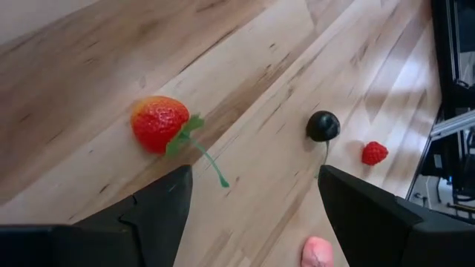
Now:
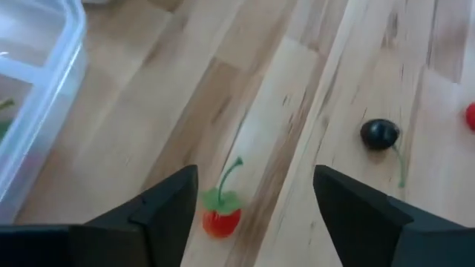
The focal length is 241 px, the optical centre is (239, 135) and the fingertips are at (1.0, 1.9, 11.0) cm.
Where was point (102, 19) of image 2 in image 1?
out of view
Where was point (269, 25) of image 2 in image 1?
out of view
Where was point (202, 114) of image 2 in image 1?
out of view
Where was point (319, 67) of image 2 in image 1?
[309, 40]
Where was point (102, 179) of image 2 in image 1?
out of view
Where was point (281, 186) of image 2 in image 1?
[230, 125]
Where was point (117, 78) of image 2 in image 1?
out of view
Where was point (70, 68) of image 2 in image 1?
out of view
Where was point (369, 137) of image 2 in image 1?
[317, 124]
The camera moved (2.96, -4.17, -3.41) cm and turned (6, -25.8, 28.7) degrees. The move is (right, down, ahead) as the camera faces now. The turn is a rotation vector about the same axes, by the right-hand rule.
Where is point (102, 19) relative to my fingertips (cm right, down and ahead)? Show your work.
In image 1: out of view, so can't triangulate
Depth by eye: about 18.1 cm
Right of the camera = (x - centre x) * depth / focal length = (102 - 239) * 18.1 / 241 = -10.3 cm
Down from the camera = (y - centre y) * depth / focal length = (19 - 135) * 18.1 / 241 = -8.7 cm
From the fingertips = (right, down, depth) - fingertips = (-10.3, -8.7, 18.1) - (1.0, 1.9, 11.0) = (-11.3, -10.6, 7.1) cm
Would the fingertips close on that exact spot? no
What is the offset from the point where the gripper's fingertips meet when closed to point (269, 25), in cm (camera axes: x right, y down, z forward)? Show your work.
In image 1: out of view, so can't triangulate
Depth by eye: about 20.9 cm
Right of the camera = (x - centre x) * depth / focal length = (269 - 239) * 20.9 / 241 = 2.6 cm
Down from the camera = (y - centre y) * depth / focal length = (25 - 135) * 20.9 / 241 = -9.5 cm
From the fingertips = (right, down, depth) - fingertips = (2.6, -9.5, 20.9) - (1.0, 1.9, 11.0) = (1.6, -11.4, 9.9) cm
Would the fingertips close on that exact spot? no
